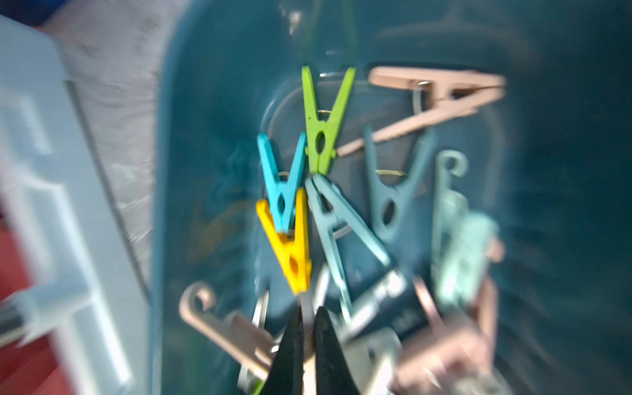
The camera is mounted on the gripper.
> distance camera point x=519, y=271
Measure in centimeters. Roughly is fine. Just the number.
10
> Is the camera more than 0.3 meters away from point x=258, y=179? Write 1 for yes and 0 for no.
0
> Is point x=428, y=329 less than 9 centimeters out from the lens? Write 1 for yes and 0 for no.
0
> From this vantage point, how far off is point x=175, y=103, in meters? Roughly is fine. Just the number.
0.09
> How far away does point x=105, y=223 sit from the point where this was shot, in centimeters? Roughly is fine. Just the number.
16
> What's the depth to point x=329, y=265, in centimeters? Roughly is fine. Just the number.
13
